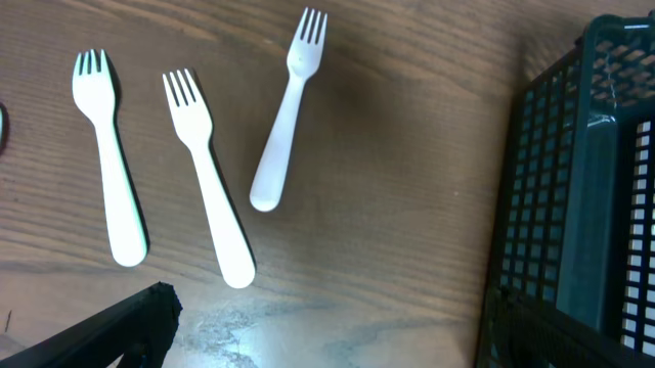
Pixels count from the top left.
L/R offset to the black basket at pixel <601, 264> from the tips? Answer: Best guess: 22.7 cm right.
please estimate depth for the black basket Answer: Somewhere near 27.5 cm.
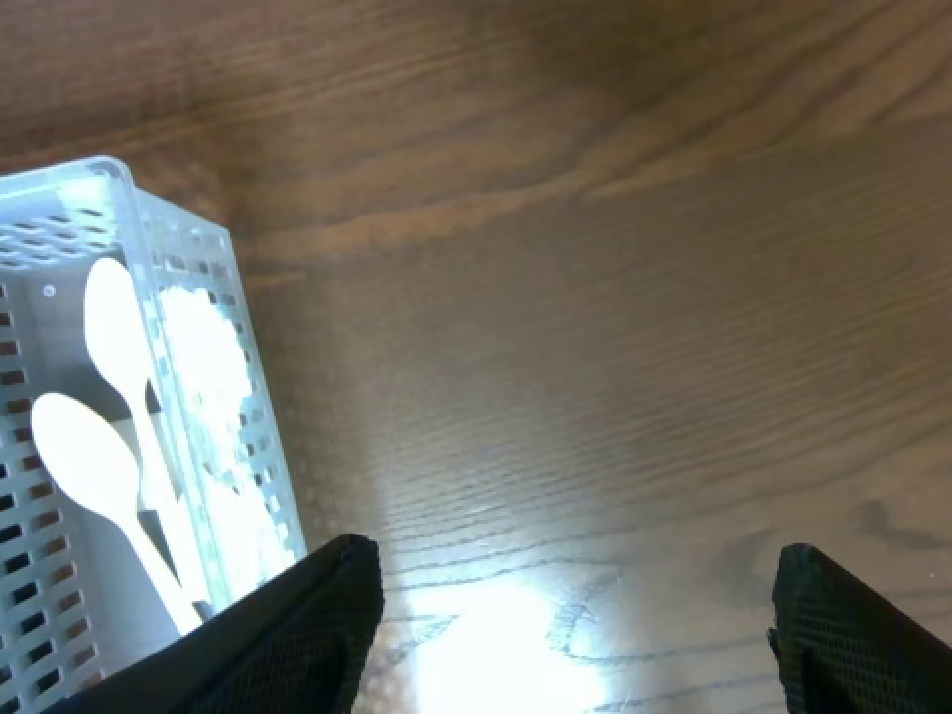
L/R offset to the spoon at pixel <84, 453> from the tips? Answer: Best guess: 22.5 cm left.
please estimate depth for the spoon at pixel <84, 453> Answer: Somewhere near 29.2 cm.
